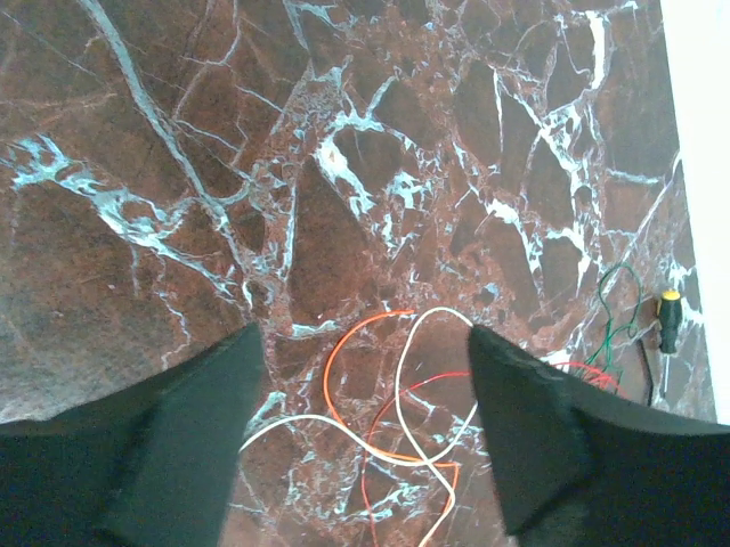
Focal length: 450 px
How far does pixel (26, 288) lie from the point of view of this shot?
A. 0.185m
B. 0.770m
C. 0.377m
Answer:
A.
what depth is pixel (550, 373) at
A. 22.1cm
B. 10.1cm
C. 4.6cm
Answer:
B.
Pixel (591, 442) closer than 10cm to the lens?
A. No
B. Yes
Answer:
B.
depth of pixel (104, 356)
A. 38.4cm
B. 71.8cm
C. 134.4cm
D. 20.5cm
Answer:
D.
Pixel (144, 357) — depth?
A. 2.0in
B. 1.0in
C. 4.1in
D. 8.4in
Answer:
D.
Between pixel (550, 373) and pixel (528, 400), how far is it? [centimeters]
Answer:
1.0cm
